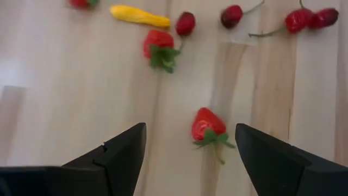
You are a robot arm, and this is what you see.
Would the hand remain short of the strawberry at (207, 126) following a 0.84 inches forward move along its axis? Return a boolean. True
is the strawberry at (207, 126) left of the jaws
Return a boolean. False
